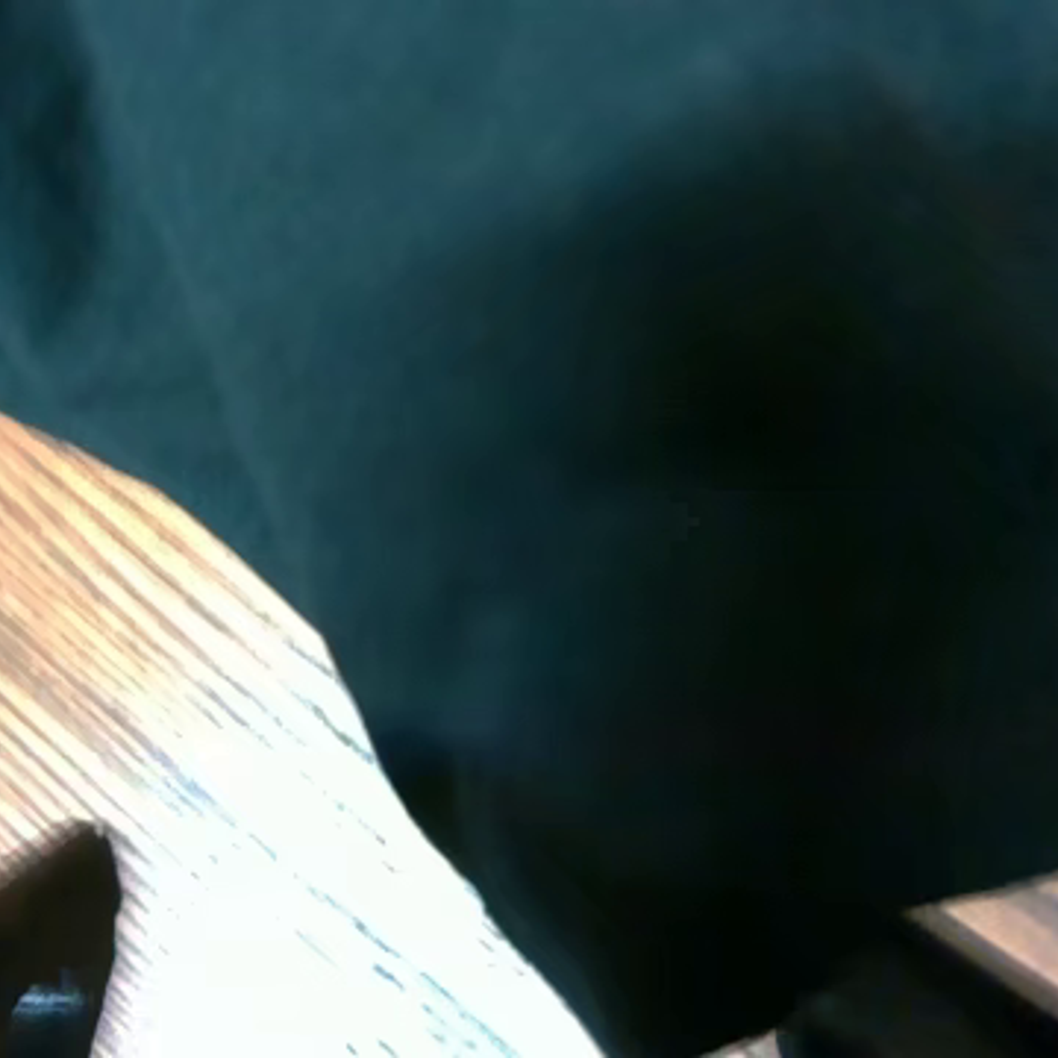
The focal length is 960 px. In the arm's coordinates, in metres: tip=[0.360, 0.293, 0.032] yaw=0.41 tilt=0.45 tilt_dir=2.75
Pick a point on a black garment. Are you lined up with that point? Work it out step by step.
Black garment: pixel (745, 357)
Where the gripper would land: (496, 784)
Offset right in the image ≈ 0.027 m
Offset up in the image ≈ 0.053 m
Image right, in the arm's axes = (cos(yaw), sin(yaw)) = (cos(0.41), sin(0.41)) = (0.917, 0.399)
Image up, in the arm's axes = (-sin(yaw), cos(yaw)) = (-0.399, 0.917)
Move = offset right × image right + offset up × image up = 0.027 × (0.917, 0.399) + 0.053 × (-0.399, 0.917) = (0.004, 0.059) m
Goal = tip + move = (0.360, 0.293) + (0.004, 0.059) = (0.364, 0.352) m
Length of the move = √(0.004² + 0.059²) = 0.059 m
Lined up (within 0.02 m)? 0.059 ≥ 0.02, so no
